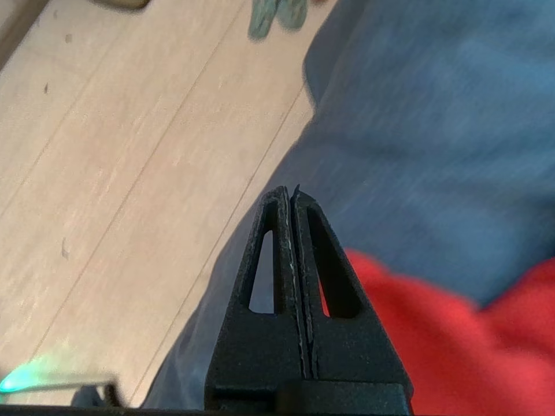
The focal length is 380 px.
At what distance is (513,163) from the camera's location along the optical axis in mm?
151

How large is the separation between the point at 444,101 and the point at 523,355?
4.05 inches

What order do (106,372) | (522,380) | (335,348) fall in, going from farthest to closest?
(106,372)
(522,380)
(335,348)

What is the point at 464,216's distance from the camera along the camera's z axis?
0.149m

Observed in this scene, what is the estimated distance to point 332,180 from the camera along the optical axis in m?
0.175

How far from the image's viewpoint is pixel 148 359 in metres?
0.709

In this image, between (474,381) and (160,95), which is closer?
(474,381)

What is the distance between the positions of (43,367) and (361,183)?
2.581 feet

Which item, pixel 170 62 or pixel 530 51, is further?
pixel 170 62

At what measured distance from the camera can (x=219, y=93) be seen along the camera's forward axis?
844 millimetres

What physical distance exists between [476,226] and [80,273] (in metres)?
0.767

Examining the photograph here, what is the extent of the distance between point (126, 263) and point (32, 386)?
11.40 inches

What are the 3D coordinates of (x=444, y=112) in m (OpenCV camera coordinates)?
(0.071, -0.041, 0.164)

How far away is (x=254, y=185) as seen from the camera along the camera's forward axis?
0.804 metres

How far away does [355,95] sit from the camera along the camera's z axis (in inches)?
7.56

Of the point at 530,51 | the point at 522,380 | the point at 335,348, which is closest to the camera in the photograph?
the point at 335,348

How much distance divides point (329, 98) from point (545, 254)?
12.8cm

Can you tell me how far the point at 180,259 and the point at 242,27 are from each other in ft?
1.865

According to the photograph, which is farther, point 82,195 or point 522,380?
point 82,195

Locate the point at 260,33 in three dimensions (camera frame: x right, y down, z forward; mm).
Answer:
(-44, -422, 899)

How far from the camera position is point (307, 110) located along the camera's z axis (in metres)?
0.861

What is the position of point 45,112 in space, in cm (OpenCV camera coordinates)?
(-51.6, -21.3, 79.5)

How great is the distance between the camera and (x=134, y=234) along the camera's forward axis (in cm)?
75.6
